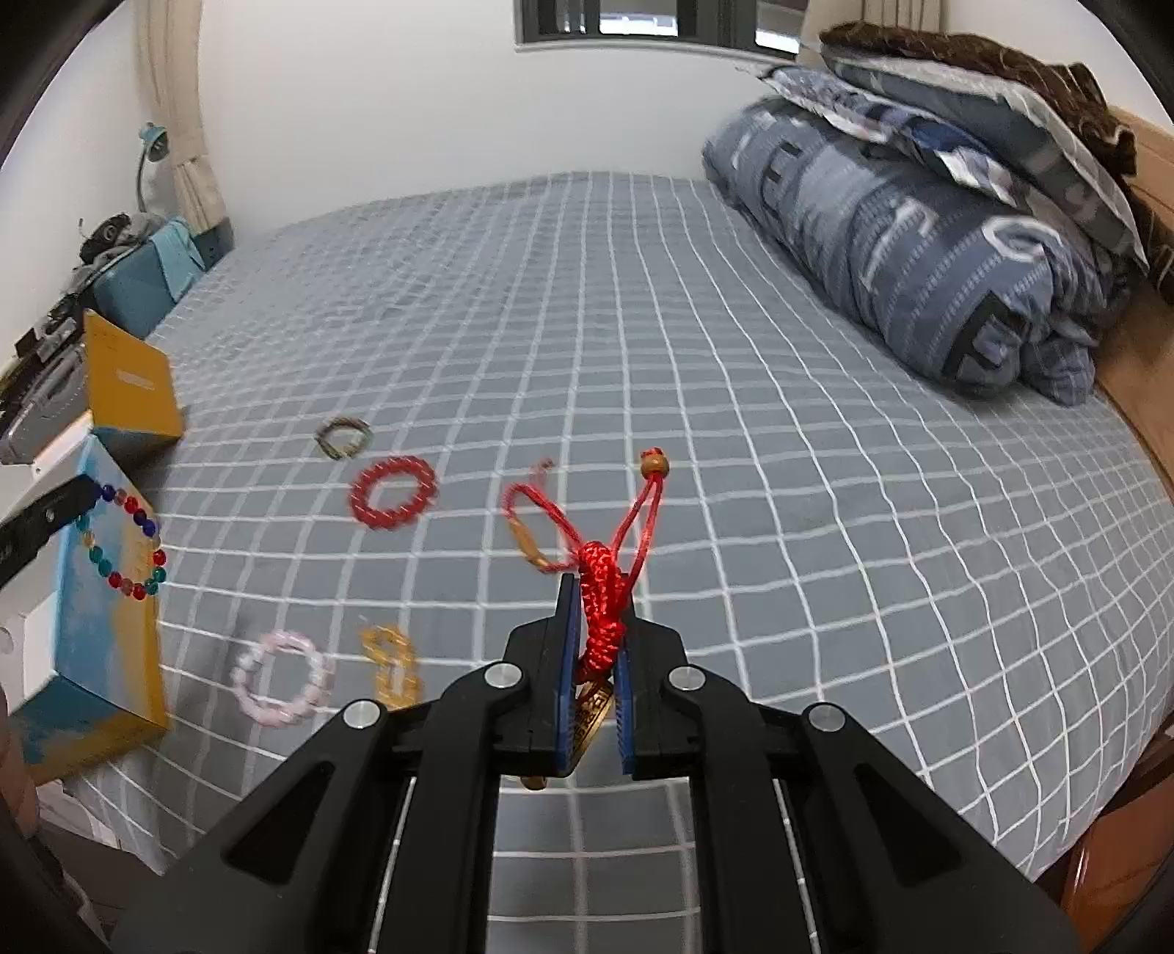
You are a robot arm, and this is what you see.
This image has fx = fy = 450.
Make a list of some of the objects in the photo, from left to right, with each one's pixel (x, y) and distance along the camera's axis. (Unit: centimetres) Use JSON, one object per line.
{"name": "pink beaded bracelet", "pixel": [268, 715], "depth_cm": 19.0}
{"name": "red beaded bracelet", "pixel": [378, 519], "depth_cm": 29.8}
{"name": "red string bracelet", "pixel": [606, 590], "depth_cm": 10.6}

